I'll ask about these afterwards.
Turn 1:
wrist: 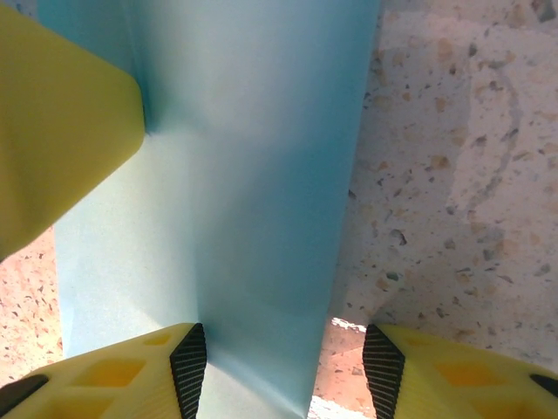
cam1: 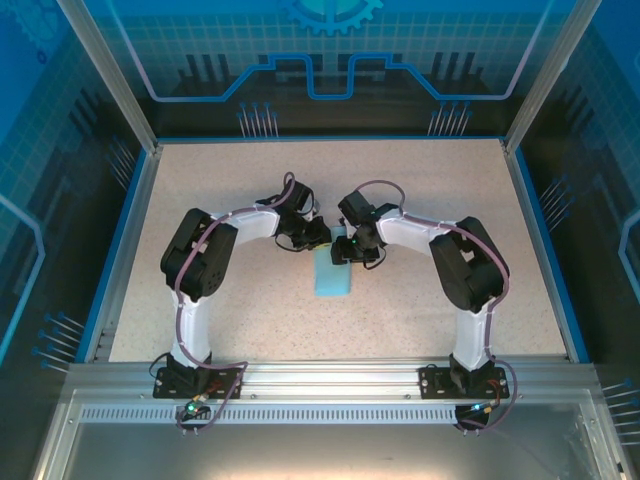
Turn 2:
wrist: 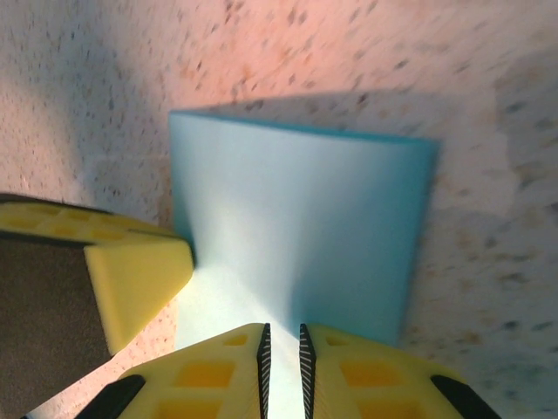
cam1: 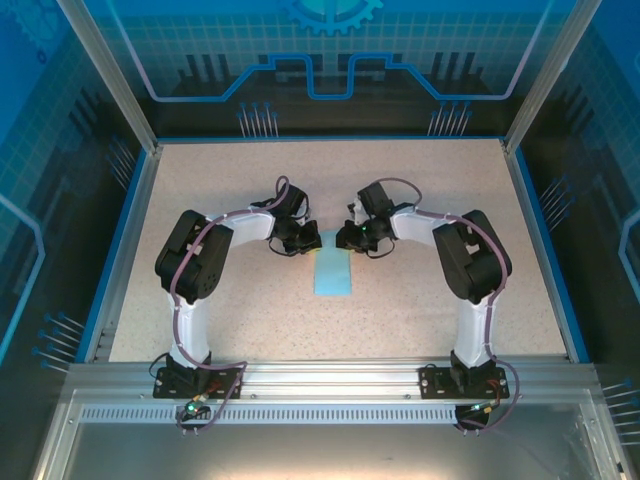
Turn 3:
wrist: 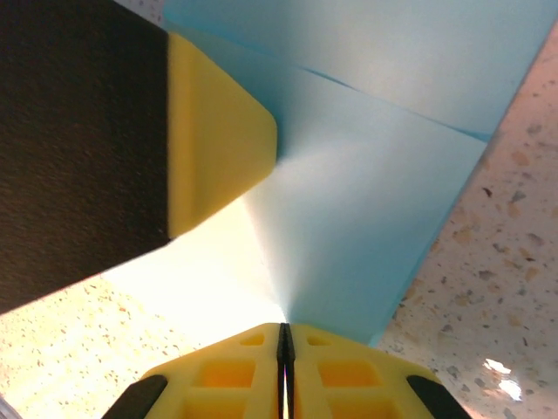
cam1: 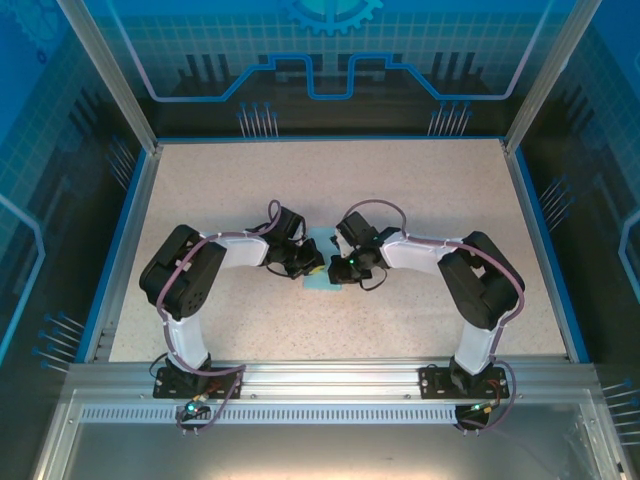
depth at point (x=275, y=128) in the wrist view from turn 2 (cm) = 9.3
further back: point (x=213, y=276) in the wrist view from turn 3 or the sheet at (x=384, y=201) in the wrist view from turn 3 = point (x=213, y=276) in the wrist view from turn 3
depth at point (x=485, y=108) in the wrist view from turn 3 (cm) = 7.0
